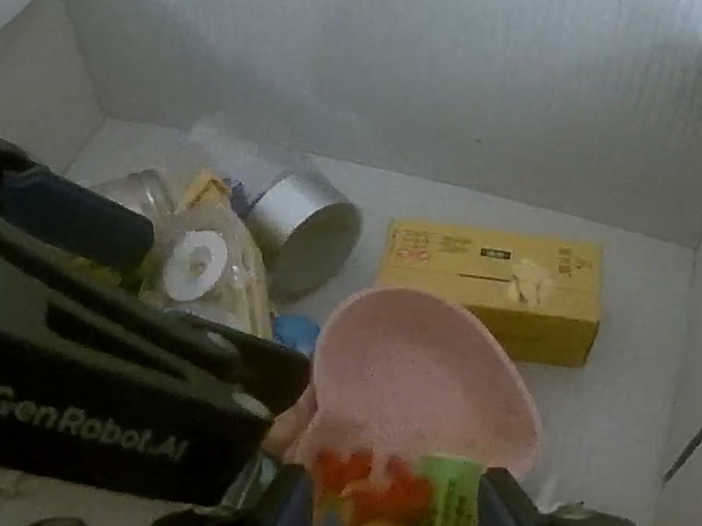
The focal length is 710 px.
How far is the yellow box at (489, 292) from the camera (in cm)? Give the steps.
Physical size ≈ 6.9 cm
Edges: (378, 278), (599, 307)
Size in the image = √((599 − 378)² + (307 − 278)²) = 223 px
Distance from the camera = focal length × physical size / size in the image = 710 × 6.9 / 223 = 22.0 cm
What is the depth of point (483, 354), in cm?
19.5
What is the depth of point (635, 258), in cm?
25.8
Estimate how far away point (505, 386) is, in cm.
19.2
